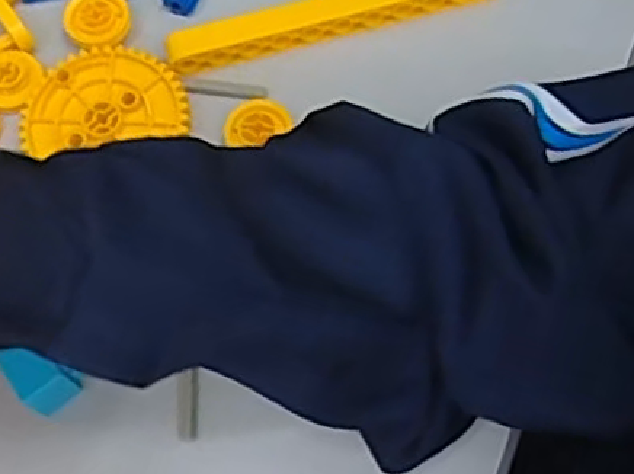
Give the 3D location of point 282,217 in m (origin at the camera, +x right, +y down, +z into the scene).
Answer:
(-0.011, -0.006, 0.289)

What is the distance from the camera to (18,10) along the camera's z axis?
1.509ft

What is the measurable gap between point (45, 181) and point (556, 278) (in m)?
0.162

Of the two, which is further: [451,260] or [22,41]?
[22,41]

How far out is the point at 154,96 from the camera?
16.71 inches

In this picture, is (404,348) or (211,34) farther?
(211,34)

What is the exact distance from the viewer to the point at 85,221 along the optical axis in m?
0.244

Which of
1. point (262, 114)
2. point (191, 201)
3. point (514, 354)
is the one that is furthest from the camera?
point (262, 114)

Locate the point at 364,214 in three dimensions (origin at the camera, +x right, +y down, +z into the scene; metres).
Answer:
(0.016, -0.008, 0.299)

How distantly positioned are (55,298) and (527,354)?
0.515 ft

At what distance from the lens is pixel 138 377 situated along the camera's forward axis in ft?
0.893

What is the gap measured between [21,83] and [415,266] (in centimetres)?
24.3

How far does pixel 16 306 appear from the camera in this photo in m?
0.239

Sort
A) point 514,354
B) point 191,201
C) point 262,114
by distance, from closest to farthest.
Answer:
point 191,201, point 514,354, point 262,114

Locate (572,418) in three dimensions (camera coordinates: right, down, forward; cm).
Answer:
(9.4, 6.6, 32.9)

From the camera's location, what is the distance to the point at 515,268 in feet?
0.949

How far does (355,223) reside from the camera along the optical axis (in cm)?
29.6

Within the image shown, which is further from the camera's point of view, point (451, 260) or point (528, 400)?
point (528, 400)

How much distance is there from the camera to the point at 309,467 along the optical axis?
377mm

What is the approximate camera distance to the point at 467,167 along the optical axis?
31.5 cm

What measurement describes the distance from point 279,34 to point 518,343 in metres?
0.210

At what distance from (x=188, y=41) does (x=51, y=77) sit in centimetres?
6.8
